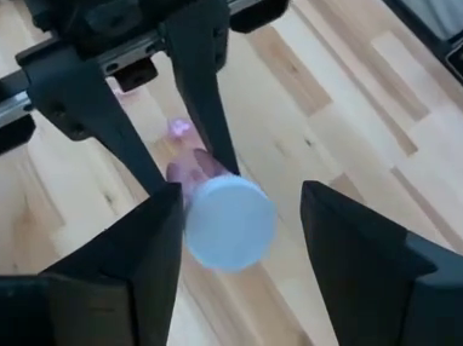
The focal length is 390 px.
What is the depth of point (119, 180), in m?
0.44
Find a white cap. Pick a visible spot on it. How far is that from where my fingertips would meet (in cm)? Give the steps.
Where the fingertips would meet: pixel (243, 200), depth ≈ 11.0 cm
White cap: pixel (230, 211), depth ≈ 10.3 cm
Ahead = object depth − fingertip depth = 10.3 − 11.0 = -0.7 cm
Right of the fingertips ≈ -0.4 cm
Down from the fingertips ≈ 0.2 cm
Distance = √(ahead² + right² + down²) = √((-0.7)² + (-0.4)² + 0.2²) = 0.8 cm
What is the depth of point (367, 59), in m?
0.48
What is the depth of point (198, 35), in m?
0.16
